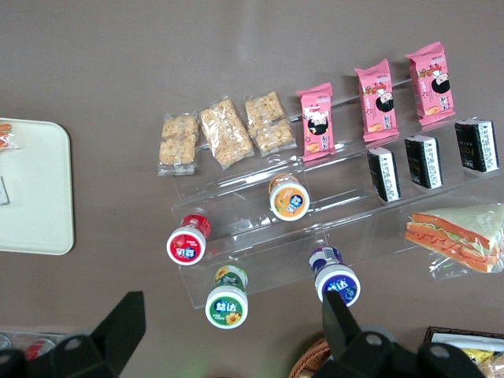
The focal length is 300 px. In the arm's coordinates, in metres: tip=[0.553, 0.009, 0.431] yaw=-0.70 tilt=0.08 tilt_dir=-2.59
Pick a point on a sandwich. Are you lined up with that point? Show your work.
Sandwich: pixel (466, 235)
Spot straight below the gripper: (256, 171)
Error right in the picture ≈ 0.262 m
Error up in the picture ≈ -0.052 m
Picture right, in the arm's axes = (cos(yaw), sin(yaw)) = (cos(-0.70), sin(-0.70)) = (0.765, -0.644)
Picture up, in the arm's axes = (-sin(yaw), cos(yaw)) = (0.644, 0.765)
Move = error right × picture right + error up × picture up = 0.262 × (0.765, -0.644) + (-0.052) × (0.644, 0.765) = (0.167, -0.209) m
New position = tip + move = (0.553, 0.009) + (0.167, -0.209) = (0.720, -0.200) m
Length of the move = √(0.167² + (-0.209)²) = 0.268 m
Lined up (within 0.02 m)? 0.268 ≥ 0.02, so no
